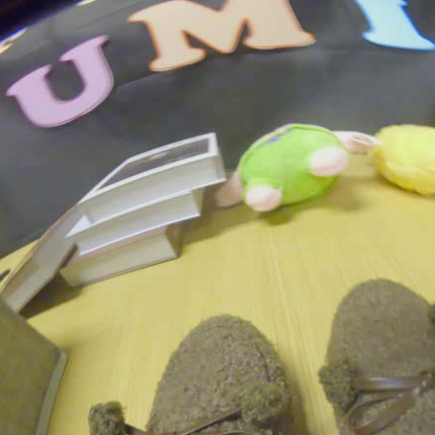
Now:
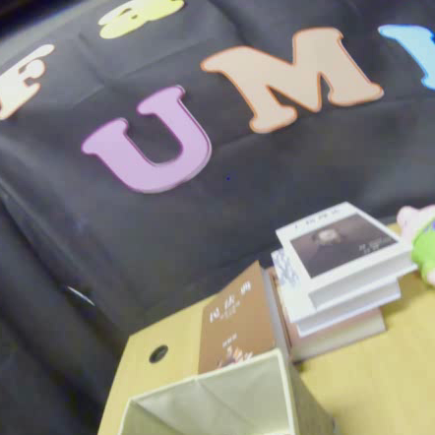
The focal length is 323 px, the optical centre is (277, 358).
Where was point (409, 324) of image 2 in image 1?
[208, 253]
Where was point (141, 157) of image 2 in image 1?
[50, 96]
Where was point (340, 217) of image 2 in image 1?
[189, 142]
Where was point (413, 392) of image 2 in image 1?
[157, 331]
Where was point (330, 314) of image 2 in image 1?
[109, 231]
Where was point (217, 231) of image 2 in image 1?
[97, 164]
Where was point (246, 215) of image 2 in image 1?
[129, 148]
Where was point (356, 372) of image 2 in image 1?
[116, 303]
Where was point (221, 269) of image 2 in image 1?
hidden
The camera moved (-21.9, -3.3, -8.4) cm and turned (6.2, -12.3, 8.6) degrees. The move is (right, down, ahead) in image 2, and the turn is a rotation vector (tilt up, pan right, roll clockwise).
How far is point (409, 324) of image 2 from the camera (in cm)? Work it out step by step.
Same point in image 1: (208, 253)
Lens distortion: too large to triangulate
Estimated depth: about 44.9 cm
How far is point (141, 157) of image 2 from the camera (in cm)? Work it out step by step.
Same point in image 1: (50, 96)
Lens distortion: too large to triangulate
Estimated depth: about 60.1 cm
